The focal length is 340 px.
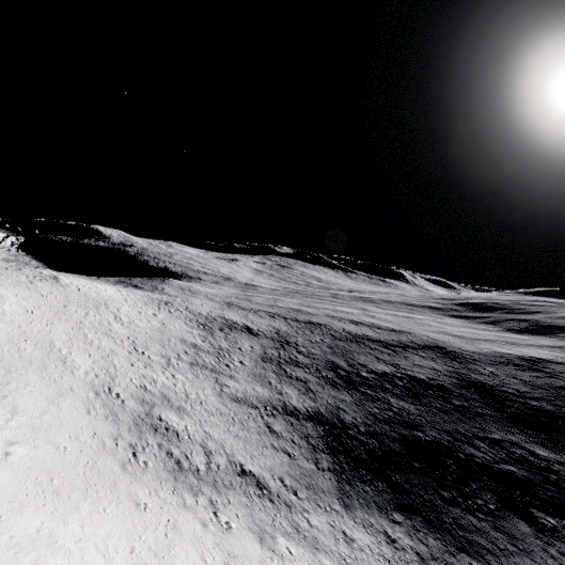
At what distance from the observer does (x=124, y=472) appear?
24.8 meters

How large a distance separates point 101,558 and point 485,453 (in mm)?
39550

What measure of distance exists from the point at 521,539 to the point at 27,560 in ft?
113

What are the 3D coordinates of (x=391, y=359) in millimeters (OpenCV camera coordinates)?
(20895, 15039, 66696)

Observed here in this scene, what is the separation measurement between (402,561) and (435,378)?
38.0m

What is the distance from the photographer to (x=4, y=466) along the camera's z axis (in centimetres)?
1970

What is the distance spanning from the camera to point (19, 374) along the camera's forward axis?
2872 centimetres

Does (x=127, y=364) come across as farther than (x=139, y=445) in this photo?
Yes

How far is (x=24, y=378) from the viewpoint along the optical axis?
93.6 feet

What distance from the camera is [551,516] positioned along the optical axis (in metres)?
30.9

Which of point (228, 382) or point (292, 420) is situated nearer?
point (292, 420)

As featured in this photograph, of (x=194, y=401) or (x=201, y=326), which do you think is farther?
(x=201, y=326)

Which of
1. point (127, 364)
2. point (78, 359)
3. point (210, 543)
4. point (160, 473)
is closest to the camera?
point (210, 543)

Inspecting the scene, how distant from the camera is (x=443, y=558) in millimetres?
26336

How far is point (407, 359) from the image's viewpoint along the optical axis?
6762cm

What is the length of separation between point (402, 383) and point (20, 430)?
5016 cm

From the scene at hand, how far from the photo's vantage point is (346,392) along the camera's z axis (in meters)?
50.6

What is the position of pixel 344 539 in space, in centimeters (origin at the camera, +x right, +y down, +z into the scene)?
(472, 1986, 2652)

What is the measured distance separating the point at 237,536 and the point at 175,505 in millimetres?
4780

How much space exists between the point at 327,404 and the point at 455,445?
1549 centimetres

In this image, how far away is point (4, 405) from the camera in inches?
970

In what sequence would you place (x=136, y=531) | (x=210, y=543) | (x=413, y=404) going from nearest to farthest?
(x=136, y=531) < (x=210, y=543) < (x=413, y=404)

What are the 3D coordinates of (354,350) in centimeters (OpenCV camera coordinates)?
(1419, 1388, 6884)
